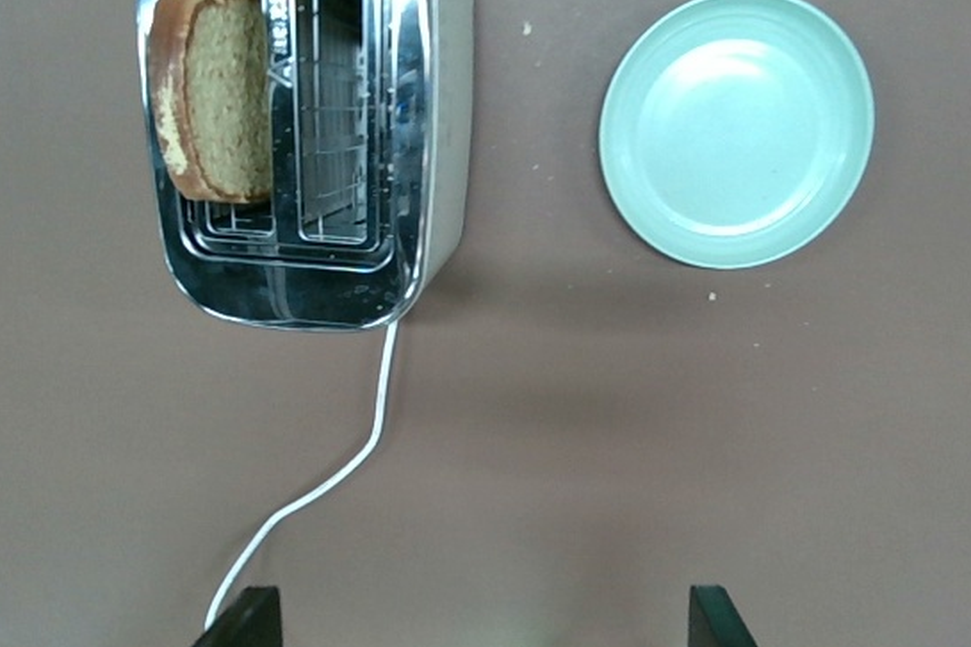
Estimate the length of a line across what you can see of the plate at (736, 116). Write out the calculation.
True span ≈ 19.8 cm
Edges: (601, 129), (872, 129)
Span in pixels = 872 - 601 = 271 px
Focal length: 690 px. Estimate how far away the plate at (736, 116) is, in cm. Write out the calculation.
Distance = focal length · true span / span in pixels = 690 · 19.8 / 271 = 50.4 cm
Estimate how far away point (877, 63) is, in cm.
51.1
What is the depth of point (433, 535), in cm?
65.0
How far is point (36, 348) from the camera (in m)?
0.605
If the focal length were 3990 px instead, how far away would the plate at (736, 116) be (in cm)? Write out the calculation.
Distance = focal length · true span / span in pixels = 3990 · 19.8 / 271 = 291.5 cm
